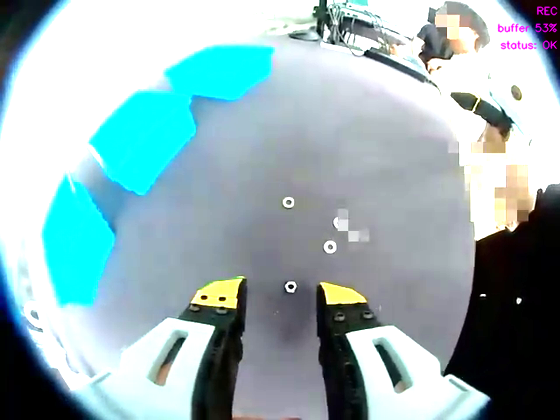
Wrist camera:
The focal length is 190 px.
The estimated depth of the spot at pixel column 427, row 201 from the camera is 16.9 centimetres.
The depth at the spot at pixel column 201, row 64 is 26.6 centimetres.
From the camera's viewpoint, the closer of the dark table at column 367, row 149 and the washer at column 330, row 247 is the washer.
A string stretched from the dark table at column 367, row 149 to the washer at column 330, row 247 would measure 12.6 centimetres.
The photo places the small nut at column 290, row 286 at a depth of 13.3 centimetres.
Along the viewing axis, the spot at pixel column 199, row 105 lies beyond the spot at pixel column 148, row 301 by 11.5 centimetres.
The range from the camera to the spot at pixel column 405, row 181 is 17.9 centimetres.
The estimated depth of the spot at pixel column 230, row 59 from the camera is 26.7 centimetres.
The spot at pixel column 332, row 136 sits 20.2 centimetres from the camera.
